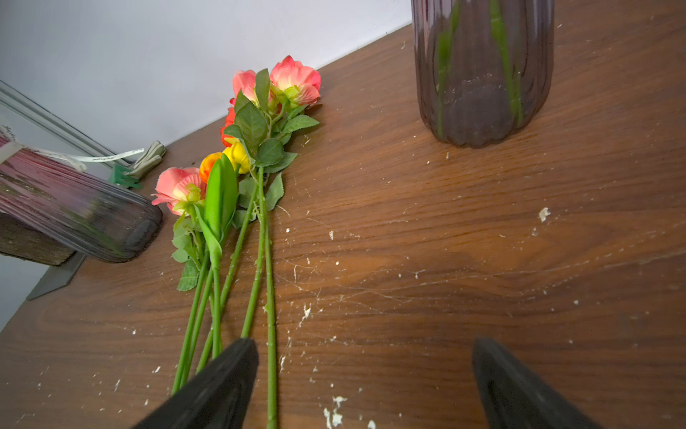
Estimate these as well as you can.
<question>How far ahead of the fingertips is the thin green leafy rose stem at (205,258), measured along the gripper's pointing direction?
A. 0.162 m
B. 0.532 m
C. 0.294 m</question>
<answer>A.</answer>
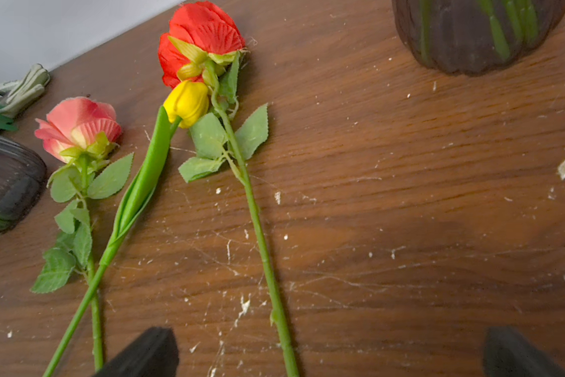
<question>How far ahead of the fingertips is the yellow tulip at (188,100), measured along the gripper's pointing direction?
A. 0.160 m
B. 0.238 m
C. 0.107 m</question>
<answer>B.</answer>
